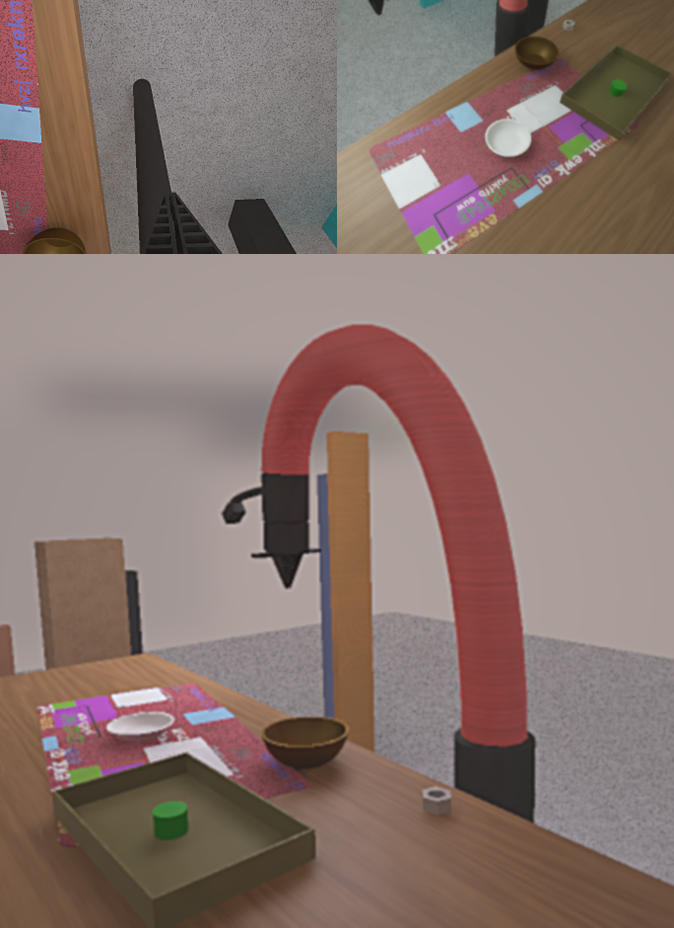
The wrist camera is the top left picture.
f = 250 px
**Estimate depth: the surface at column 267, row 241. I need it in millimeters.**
~1511mm.

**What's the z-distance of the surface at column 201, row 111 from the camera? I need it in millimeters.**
~1364mm.

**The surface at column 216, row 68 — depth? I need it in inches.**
~49.2in.

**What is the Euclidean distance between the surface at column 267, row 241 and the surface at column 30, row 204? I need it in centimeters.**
~151.0cm.

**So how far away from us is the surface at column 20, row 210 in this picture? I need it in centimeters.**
~35.3cm.

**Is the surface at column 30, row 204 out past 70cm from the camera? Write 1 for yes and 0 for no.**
0

